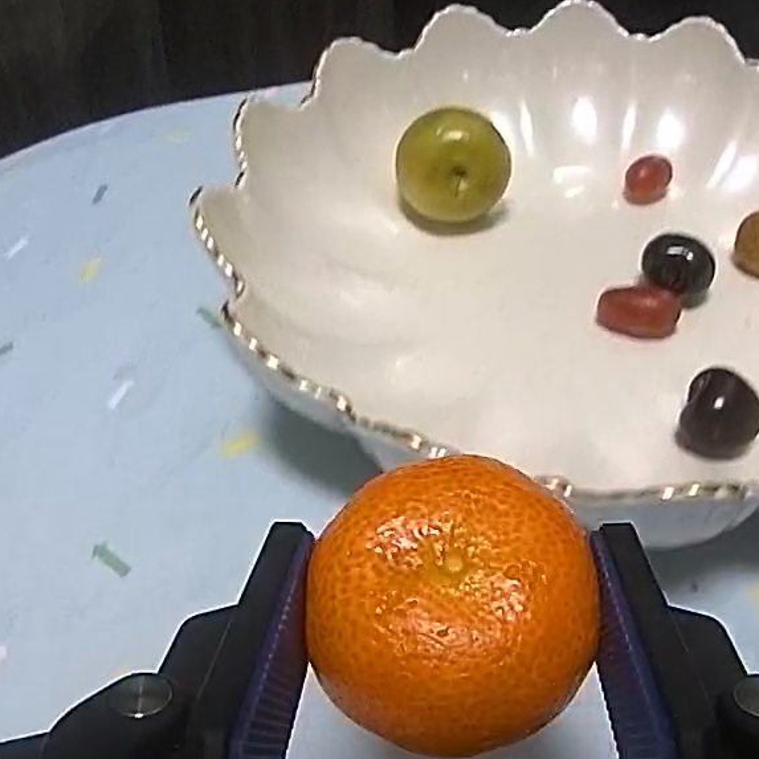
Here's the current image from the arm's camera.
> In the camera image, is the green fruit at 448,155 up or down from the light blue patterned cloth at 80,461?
up
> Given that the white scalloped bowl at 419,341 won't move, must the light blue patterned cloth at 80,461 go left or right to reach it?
right
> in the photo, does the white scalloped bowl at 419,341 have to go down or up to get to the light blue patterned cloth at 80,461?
down
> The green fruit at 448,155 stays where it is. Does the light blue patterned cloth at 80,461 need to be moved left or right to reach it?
right
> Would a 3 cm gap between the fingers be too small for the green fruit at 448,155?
yes
